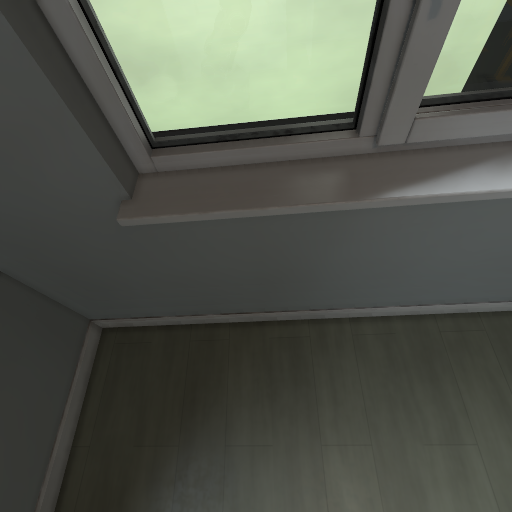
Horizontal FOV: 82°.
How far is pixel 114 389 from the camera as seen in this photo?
1.39 metres

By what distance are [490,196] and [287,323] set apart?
3.334ft

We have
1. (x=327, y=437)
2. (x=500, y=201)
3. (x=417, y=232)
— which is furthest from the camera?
(x=327, y=437)

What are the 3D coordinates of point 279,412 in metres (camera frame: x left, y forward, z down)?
(-0.102, 1.264, 0.679)

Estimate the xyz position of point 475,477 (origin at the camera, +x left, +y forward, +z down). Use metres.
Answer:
(-0.820, 1.088, 0.828)

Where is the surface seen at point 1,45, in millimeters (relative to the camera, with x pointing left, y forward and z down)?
(371, 424, -307)

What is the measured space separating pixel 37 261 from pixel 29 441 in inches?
27.65

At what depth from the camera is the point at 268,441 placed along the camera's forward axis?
1.21 meters

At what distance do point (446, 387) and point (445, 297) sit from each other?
15.07 inches

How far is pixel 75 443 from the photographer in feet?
4.22

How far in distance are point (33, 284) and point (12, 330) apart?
175 mm

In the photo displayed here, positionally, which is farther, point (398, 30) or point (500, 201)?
point (500, 201)

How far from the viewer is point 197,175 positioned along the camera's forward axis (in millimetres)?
729

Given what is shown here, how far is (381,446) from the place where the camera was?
1.17 metres

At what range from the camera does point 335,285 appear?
115.0 centimetres

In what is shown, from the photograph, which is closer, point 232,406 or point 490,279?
point 490,279

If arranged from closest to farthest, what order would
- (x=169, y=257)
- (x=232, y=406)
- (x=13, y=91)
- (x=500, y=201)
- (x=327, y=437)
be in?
1. (x=13, y=91)
2. (x=500, y=201)
3. (x=169, y=257)
4. (x=327, y=437)
5. (x=232, y=406)

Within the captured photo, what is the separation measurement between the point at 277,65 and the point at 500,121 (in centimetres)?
187.6

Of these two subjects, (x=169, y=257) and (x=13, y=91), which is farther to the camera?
(x=169, y=257)

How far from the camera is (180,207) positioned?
68.0 cm

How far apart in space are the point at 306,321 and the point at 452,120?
105.6 cm

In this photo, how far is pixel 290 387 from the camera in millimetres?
1309

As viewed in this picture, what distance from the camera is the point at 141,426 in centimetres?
129.3
